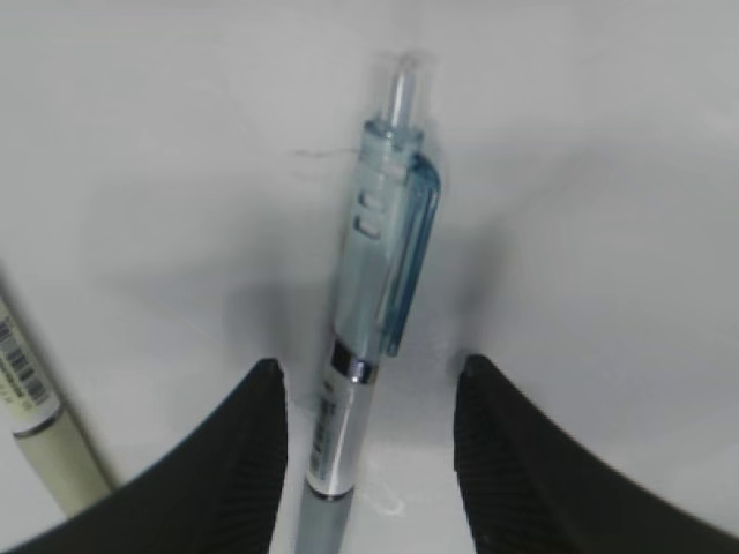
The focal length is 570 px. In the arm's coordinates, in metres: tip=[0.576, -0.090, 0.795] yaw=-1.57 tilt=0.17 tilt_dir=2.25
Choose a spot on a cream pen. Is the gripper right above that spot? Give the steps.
Cream pen: pixel (35, 427)
Spot straight below the gripper: (366, 374)
Offset right in the image ≈ -0.075 m
Offset up in the image ≈ -0.017 m
Image right, in the arm's axes = (cos(yaw), sin(yaw)) = (cos(-1.57), sin(-1.57)) = (0.001, -1.000)
Image up, in the arm's axes = (-sin(yaw), cos(yaw)) = (1.000, 0.001)
Move = offset right × image right + offset up × image up = -0.075 × (0.001, -1.000) + (-0.017) × (1.000, 0.001) = (-0.017, 0.075) m
Goal = tip + move = (0.576, -0.090) + (-0.017, 0.075) = (0.559, -0.015) m
Length of the move = √((-0.017)² + 0.075²) = 0.077 m
Lined up (within 0.02 m)? 0.077 ≥ 0.02, so no
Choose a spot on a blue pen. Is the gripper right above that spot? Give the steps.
Blue pen: pixel (371, 313)
Spot straight below the gripper: (366, 374)
Offset right in the image ≈ 0.001 m
Offset up in the image ≈ 0.017 m
Image right, in the arm's axes = (cos(yaw), sin(yaw)) = (cos(-1.57), sin(-1.57)) = (0.001, -1.000)
Image up, in the arm's axes = (-sin(yaw), cos(yaw)) = (1.000, 0.001)
Move = offset right × image right + offset up × image up = 0.001 × (0.001, -1.000) + 0.017 × (1.000, 0.001) = (0.017, -0.001) m
Goal = tip + move = (0.576, -0.090) + (0.017, -0.001) = (0.593, -0.091) m
Length of the move = √(0.017² + (-0.001)²) = 0.017 m
Lined up (within 0.02 m)? 0.017 < 0.02, so yes
